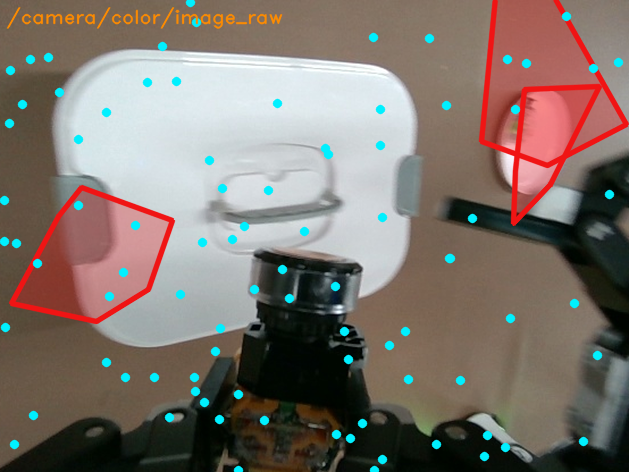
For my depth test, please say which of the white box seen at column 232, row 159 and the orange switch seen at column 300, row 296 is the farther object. white box
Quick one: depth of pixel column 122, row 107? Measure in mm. 312
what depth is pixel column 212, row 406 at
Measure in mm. 127
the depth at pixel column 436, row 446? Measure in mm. 108
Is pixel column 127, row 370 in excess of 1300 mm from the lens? No.
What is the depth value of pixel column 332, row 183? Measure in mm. 415
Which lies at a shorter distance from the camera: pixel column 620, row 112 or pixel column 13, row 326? pixel column 13, row 326
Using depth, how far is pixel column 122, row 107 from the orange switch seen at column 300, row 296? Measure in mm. 254
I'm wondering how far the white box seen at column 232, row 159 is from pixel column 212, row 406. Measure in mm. 265
